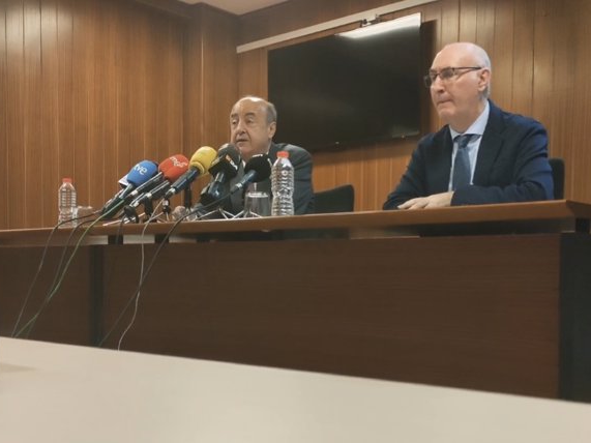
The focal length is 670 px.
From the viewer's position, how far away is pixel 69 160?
4256 millimetres

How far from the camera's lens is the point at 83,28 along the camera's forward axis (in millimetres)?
4343

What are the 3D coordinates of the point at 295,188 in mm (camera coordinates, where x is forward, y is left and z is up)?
(2532, 0, 123)

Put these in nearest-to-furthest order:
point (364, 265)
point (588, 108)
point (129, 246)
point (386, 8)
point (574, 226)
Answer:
point (574, 226) < point (364, 265) < point (129, 246) < point (588, 108) < point (386, 8)

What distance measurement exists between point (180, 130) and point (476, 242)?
394 cm

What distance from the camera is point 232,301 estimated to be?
1.53 m

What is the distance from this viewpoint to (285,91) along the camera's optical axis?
468 centimetres

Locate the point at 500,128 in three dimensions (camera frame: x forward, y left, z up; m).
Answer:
(2.10, -0.64, 0.29)

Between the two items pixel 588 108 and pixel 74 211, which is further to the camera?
pixel 588 108

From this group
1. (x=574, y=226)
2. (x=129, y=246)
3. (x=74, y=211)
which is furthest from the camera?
(x=74, y=211)

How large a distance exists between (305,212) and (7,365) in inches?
83.2

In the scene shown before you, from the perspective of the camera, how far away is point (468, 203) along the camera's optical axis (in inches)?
64.6

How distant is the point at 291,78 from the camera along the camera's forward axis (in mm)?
4642

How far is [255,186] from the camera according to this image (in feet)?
7.94

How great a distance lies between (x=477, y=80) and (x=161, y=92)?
3036 millimetres

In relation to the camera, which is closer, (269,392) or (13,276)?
(269,392)

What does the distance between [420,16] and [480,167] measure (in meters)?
2.26

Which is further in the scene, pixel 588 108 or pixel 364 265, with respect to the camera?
pixel 588 108

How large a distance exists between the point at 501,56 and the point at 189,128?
2.21 m

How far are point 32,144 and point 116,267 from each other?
8.64 feet

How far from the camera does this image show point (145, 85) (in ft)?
15.4

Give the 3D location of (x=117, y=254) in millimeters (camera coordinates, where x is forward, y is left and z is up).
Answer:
(1763, 470, -86)

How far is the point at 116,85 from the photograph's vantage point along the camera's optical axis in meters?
4.53
